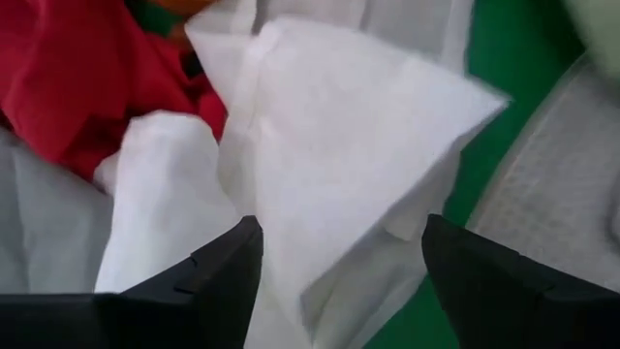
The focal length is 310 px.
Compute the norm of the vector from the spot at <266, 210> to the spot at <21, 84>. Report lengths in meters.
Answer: 0.140 meters
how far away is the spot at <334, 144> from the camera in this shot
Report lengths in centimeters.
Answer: 14.8 centimeters
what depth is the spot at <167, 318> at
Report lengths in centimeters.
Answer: 4.9 centimeters
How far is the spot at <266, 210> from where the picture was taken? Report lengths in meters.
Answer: 0.157 meters
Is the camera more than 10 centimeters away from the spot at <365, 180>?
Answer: yes
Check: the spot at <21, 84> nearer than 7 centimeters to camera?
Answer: no
